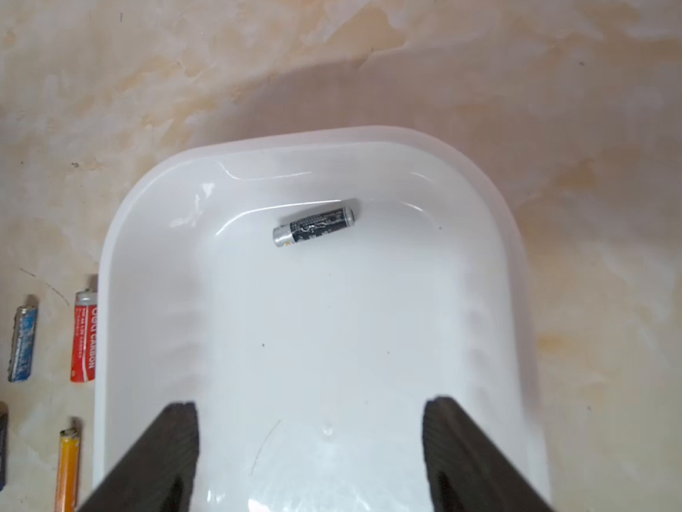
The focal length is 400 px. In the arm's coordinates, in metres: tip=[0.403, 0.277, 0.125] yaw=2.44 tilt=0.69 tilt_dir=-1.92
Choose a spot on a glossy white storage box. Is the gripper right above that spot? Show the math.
Glossy white storage box: pixel (311, 338)
Going straight down, the gripper lands at: (366, 358)
Error right in the picture ≈ -0.028 m
Error up in the picture ≈ 0.007 m
Picture right, in the arm's axes = (cos(yaw), sin(yaw)) = (cos(2.44), sin(2.44)) = (-0.764, 0.645)
Picture up, in the arm's axes = (-sin(yaw), cos(yaw)) = (-0.645, -0.764)
Move = error right × picture right + error up × picture up = -0.028 × (-0.764, 0.645) + 0.007 × (-0.645, -0.764) = (0.017, -0.023) m
Target = tip + move = (0.403, 0.277) + (0.017, -0.023) = (0.420, 0.254) m
Distance to move = √(0.017² + (-0.023)²) = 0.029 m
Lined up (within 0.02 m)? 0.029 ≥ 0.02, so no
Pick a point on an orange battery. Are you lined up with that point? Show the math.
Orange battery: pixel (68, 436)
Going straight down, the gripper lands at: (366, 358)
Error right in the picture ≈ -0.176 m
Error up in the picture ≈ -0.051 m
Picture right, in the arm's axes = (cos(yaw), sin(yaw)) = (cos(2.44), sin(2.44)) = (-0.764, 0.645)
Picture up, in the arm's axes = (-sin(yaw), cos(yaw)) = (-0.645, -0.764)
Move = error right × picture right + error up × picture up = -0.176 × (-0.764, 0.645) + (-0.051) × (-0.645, -0.764) = (0.167, -0.075) m
Target = tip + move = (0.403, 0.277) + (0.167, -0.075) = (0.570, 0.202) m
Distance to move = √(0.167² + (-0.075)²) = 0.183 m
Lined up (within 0.02 m)? 0.183 ≥ 0.02, so no
